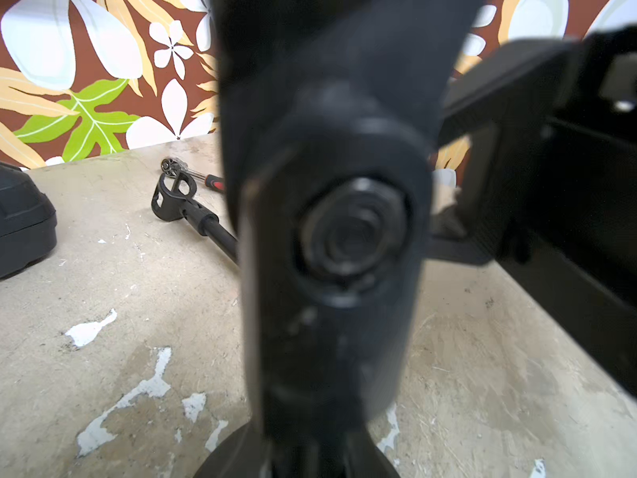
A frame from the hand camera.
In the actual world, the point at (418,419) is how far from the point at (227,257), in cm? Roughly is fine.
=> 20 cm
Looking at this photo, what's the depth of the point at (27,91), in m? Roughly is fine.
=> 0.36 m
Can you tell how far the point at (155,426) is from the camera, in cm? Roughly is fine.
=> 15 cm
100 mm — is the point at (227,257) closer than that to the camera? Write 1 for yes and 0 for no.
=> 0
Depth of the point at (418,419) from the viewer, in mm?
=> 173 mm
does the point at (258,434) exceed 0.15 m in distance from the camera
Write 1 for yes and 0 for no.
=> 0
